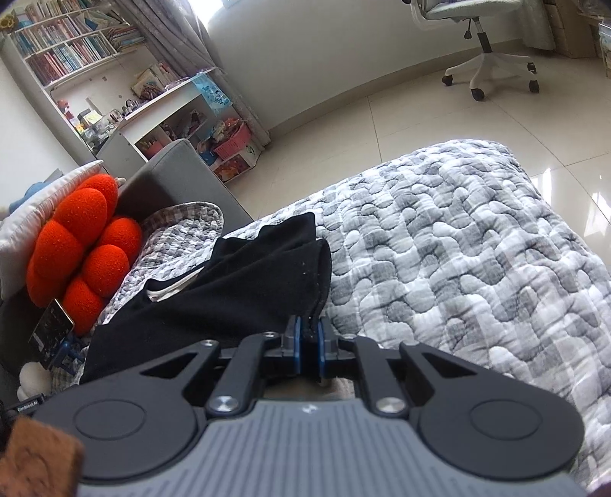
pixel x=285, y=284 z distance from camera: 20 centimeters
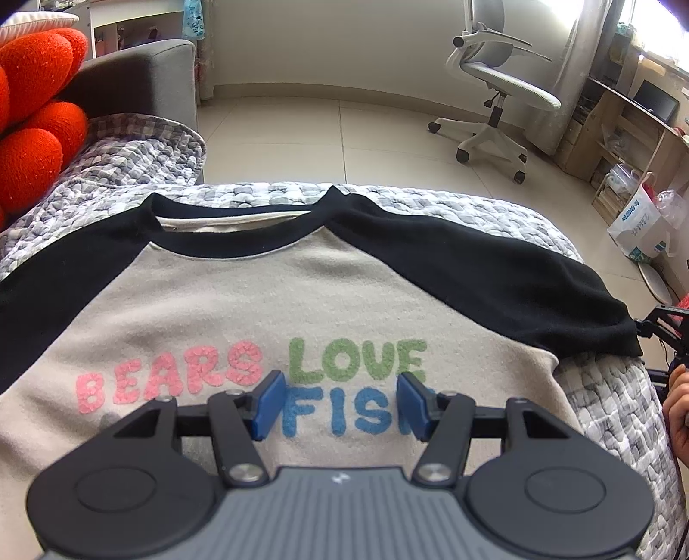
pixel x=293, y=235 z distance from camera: 22 centimeters
